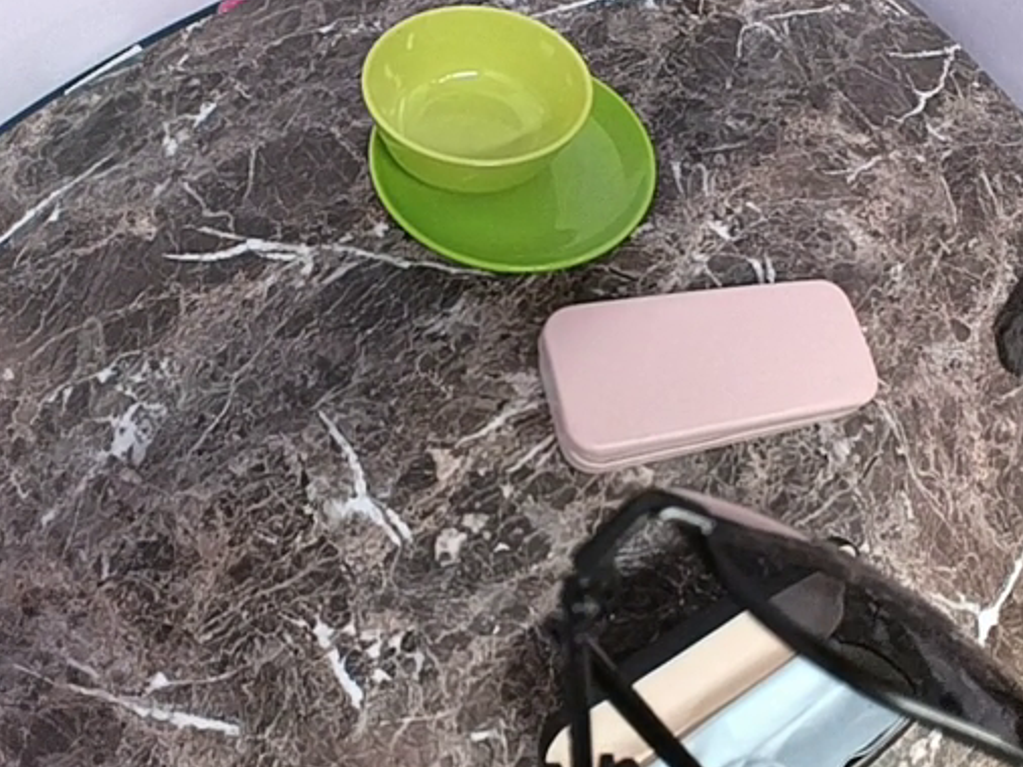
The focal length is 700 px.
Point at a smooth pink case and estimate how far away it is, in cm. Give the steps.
Location: (652, 377)
Edges: (691, 291), (724, 443)
Size in pixels = √((724 - 691)² + (443 - 291)²) = 156 px
Physical size ≈ 7.3 cm
Distance from the camera = focal length × physical size / size in pixels = 700 × 7.3 / 156 = 32.8 cm
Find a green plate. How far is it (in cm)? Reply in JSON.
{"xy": [583, 205], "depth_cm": 34.8}
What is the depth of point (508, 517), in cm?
30.0
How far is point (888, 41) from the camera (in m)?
0.481
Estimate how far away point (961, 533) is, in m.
0.342
